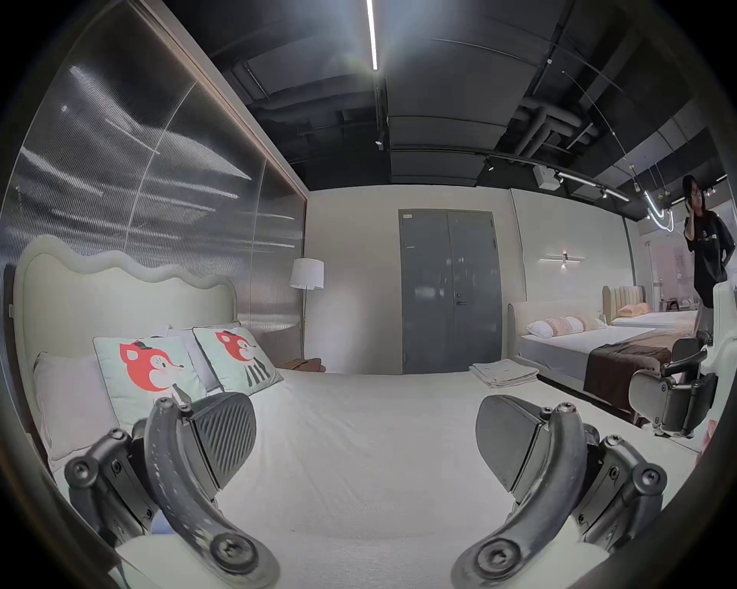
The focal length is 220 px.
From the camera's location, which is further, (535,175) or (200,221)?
(535,175)

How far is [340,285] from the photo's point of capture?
2986 mm

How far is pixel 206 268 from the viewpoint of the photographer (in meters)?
1.235

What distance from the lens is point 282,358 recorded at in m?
2.270

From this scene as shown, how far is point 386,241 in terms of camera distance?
2982 mm

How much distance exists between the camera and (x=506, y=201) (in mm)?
2840

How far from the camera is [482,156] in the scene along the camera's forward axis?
2.172 m

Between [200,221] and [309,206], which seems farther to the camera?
[309,206]

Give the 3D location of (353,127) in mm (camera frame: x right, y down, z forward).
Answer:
(-253, -2677, 2839)

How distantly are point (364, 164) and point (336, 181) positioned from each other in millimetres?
531

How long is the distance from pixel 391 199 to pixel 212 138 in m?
2.470

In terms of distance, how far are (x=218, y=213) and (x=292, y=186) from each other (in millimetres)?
1589

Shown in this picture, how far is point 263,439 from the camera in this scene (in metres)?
0.535

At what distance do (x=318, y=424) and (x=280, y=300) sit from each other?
1.916 metres

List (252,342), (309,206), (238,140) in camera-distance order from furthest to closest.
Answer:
(309,206), (238,140), (252,342)

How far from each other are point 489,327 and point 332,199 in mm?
2991

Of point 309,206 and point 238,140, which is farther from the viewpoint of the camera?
point 309,206

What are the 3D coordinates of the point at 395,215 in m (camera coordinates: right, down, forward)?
(0.387, -1.133, 2.998)

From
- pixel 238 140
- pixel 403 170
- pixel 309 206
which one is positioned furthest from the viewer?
pixel 309 206

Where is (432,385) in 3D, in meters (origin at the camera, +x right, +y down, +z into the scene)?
(0.339, 0.485, 1.065)

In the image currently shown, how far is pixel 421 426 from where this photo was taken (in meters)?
0.647

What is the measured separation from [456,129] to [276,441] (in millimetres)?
2859

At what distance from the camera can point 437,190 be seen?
2965mm
